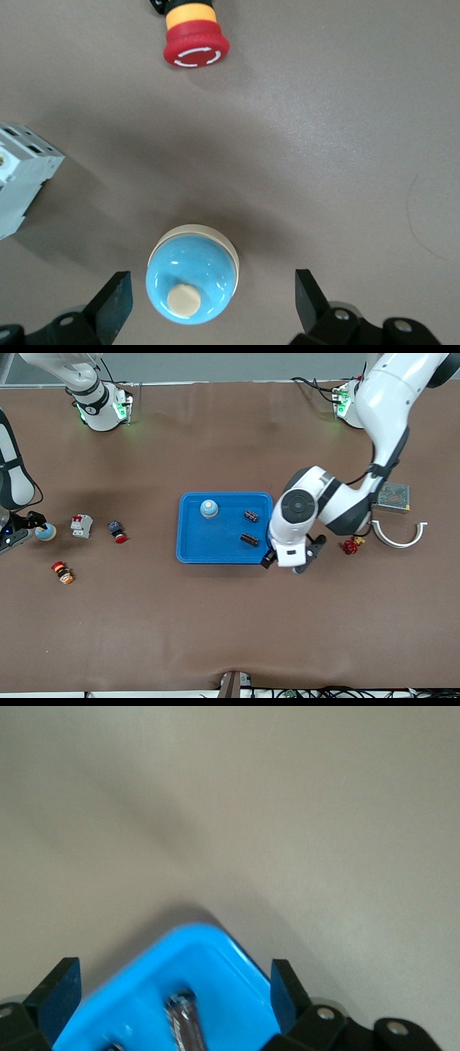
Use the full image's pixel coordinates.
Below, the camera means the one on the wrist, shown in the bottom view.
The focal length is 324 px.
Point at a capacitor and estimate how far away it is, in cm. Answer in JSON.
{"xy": [186, 1022], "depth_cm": 27.2}
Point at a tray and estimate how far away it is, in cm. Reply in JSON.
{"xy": [223, 972], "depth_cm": 29.0}
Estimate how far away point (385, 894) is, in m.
0.279
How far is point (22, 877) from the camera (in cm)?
28.8
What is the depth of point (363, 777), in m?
0.265
